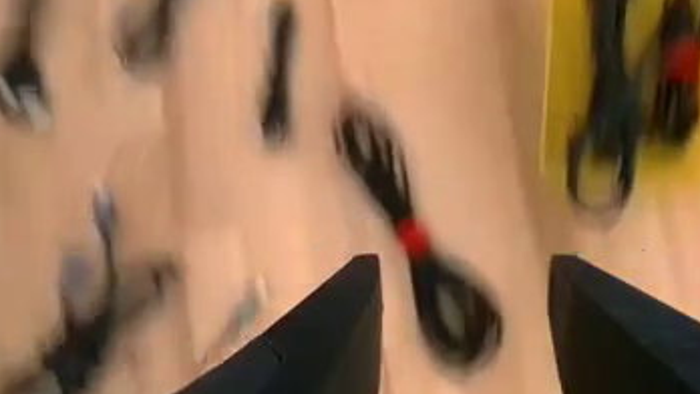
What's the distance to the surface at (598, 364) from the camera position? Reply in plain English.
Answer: The estimated depth of the surface at (598, 364) from the camera is 8.3 cm.
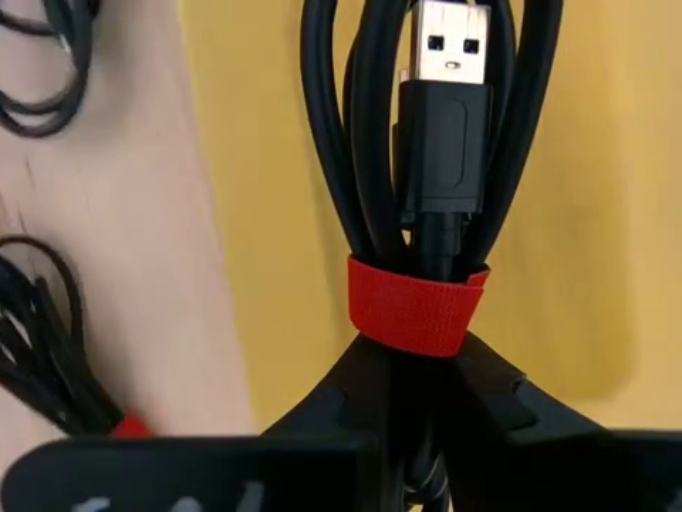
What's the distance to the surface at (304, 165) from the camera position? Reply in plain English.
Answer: The estimated depth of the surface at (304, 165) from the camera is 17.1 cm.
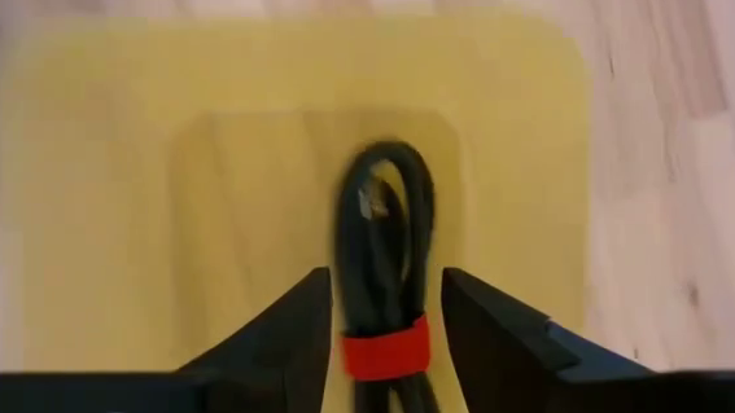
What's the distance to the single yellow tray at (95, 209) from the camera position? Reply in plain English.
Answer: The estimated depth of the single yellow tray at (95, 209) from the camera is 15.9 cm.
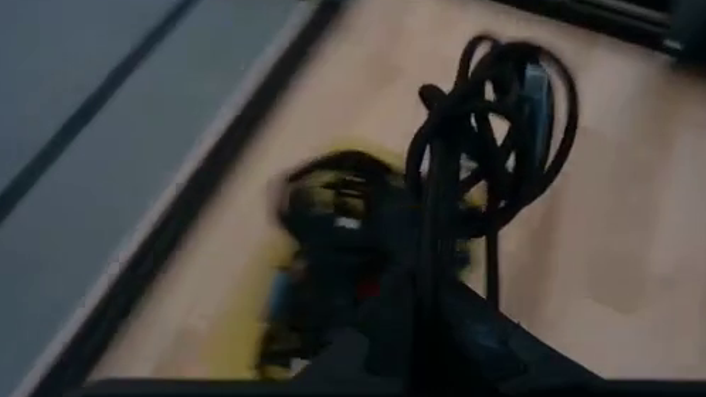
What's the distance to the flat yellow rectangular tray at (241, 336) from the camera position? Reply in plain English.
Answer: The estimated depth of the flat yellow rectangular tray at (241, 336) from the camera is 33.7 cm.
